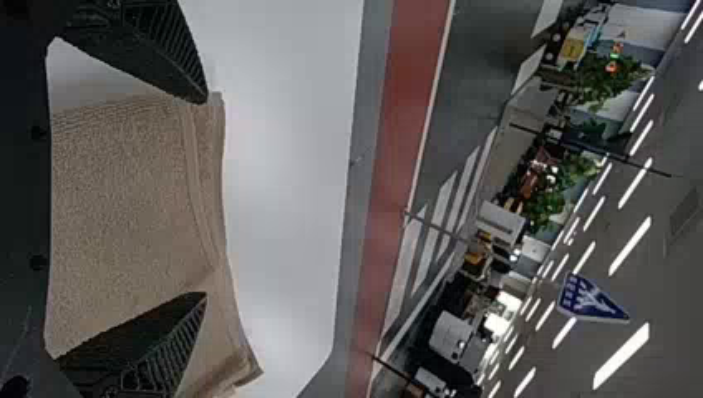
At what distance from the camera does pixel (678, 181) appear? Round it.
5.2 m
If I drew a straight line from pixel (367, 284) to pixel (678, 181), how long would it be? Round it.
5.0 m
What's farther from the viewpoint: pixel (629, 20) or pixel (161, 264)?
pixel (629, 20)
